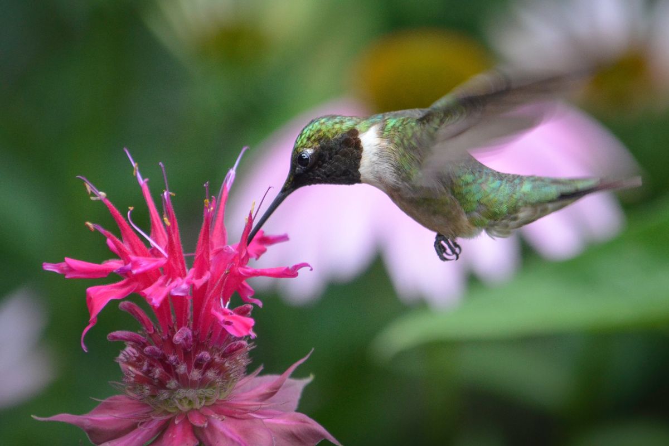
which of the hummingbird and the blurred pink coneflower near (405, 240) does the camera see from farther away
Answer:
the blurred pink coneflower
What's the distance from my viewpoint to the flower head near (171, 265)?
Answer:
roughly 10.0 in
What's the range from the camera to point (20, 224)?
Answer:
roughly 17.2 in
What is the distance between the camera and point (171, 382)?
Answer:
roughly 9.6 in
From where this photo was taken, how far away is point (243, 25)?
Answer:
roughly 19.3 in
What depth would a depth sensor at the camera report for point (603, 214)?
Answer:
roughly 16.7 in
